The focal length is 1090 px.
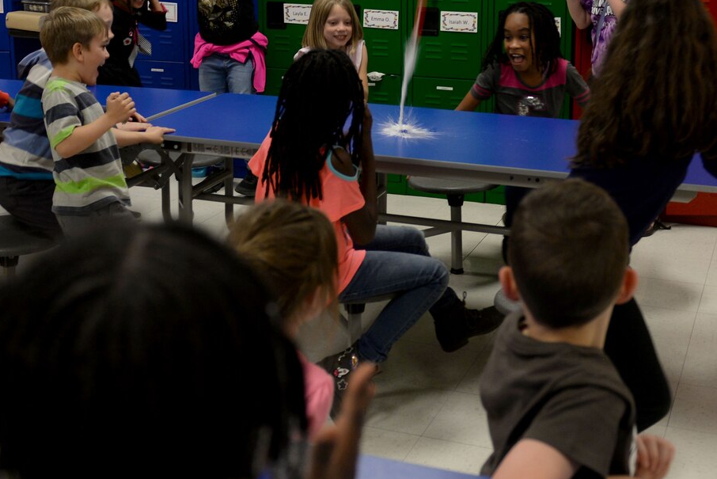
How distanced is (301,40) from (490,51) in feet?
4.45

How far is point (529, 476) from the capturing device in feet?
4.73

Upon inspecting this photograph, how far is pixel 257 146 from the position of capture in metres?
3.55

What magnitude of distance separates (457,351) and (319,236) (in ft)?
6.35

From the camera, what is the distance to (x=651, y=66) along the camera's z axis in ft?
8.06

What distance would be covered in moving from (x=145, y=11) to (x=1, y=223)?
2362mm

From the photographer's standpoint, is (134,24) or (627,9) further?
(134,24)

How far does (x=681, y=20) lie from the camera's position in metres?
2.44

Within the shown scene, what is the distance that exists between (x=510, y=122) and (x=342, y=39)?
0.88 m

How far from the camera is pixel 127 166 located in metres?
4.15

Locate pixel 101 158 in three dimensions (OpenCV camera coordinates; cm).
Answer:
(-78, -24, 326)

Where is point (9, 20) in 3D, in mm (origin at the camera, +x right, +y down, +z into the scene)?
(-1979, -1233, 6017)

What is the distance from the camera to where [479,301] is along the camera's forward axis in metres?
4.19

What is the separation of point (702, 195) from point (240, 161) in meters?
2.35

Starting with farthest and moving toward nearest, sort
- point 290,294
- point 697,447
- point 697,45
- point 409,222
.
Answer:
point 409,222 → point 697,447 → point 697,45 → point 290,294

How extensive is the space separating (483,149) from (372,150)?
611 millimetres

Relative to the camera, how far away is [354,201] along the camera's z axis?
295 cm

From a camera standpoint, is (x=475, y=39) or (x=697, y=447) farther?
(x=475, y=39)

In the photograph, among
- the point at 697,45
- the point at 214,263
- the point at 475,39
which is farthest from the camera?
the point at 475,39

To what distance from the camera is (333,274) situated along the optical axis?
2016 mm

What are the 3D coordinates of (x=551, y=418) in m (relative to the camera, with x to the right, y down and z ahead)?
(0.25, 0.23, 1.49)

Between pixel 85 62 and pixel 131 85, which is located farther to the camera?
pixel 131 85

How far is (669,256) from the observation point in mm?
4812
